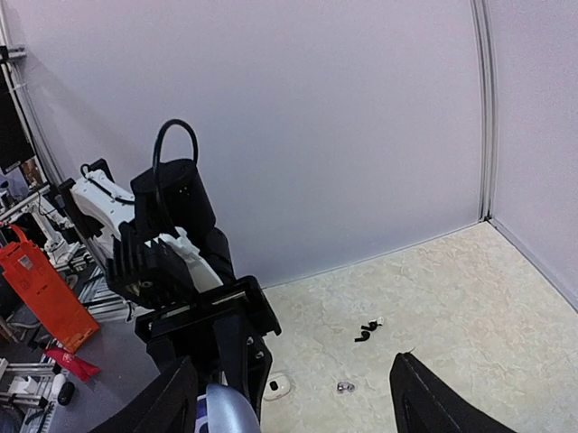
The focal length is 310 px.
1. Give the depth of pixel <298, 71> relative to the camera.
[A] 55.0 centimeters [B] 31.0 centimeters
[A] 55.0 centimeters
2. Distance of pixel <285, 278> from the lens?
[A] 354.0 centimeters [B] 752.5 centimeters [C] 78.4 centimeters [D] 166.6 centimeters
[C] 78.4 centimeters
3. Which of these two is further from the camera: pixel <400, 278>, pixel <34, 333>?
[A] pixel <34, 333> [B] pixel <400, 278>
[A] pixel <34, 333>
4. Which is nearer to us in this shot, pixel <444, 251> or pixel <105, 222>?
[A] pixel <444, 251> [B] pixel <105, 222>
[B] pixel <105, 222>
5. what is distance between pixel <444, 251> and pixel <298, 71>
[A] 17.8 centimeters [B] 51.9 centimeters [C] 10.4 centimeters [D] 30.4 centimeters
[B] 51.9 centimeters
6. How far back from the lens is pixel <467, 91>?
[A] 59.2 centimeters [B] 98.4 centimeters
[A] 59.2 centimeters
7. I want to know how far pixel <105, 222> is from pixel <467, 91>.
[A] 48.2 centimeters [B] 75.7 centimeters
[B] 75.7 centimeters
